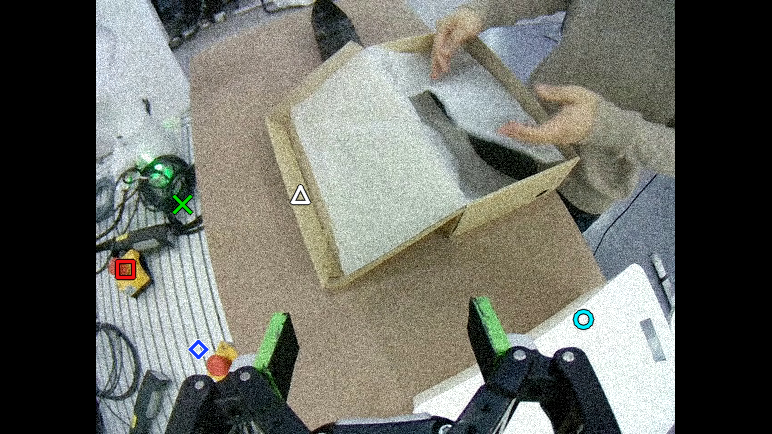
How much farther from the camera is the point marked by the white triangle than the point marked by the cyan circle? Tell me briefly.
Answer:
Something like 0.185m.
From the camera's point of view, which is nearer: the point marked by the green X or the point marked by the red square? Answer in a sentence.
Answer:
The nearer one is the point marked by the red square.
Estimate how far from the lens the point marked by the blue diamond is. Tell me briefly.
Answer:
0.555m or so.
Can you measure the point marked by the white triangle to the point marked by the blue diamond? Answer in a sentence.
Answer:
It's about 0.392m.
